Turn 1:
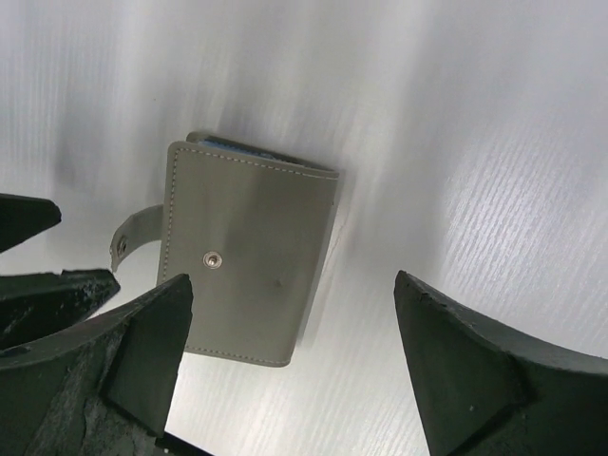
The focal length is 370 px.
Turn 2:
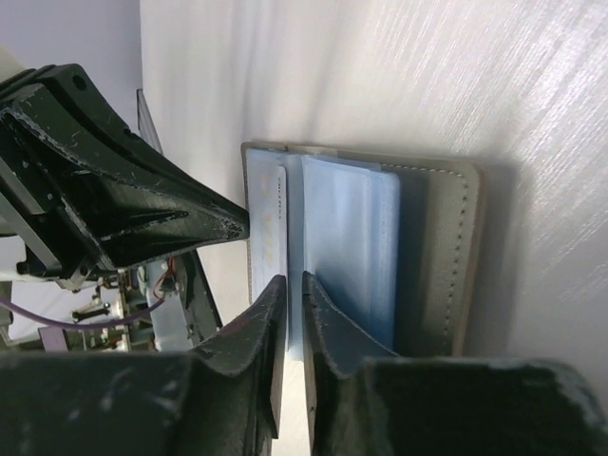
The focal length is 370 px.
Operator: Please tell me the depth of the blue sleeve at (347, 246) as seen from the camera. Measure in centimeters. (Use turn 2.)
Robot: 11.7
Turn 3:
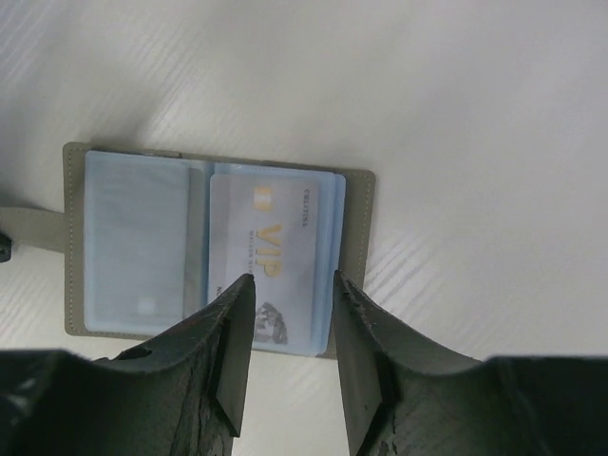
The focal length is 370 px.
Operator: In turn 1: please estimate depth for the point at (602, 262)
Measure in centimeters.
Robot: 16.0
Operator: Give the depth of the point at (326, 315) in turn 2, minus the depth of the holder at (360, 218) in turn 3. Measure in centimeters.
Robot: -9.6
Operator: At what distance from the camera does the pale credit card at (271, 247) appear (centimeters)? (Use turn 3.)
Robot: 18.8
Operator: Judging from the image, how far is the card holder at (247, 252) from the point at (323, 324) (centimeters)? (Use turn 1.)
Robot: 6.0
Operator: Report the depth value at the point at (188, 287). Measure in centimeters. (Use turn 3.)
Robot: 19.7
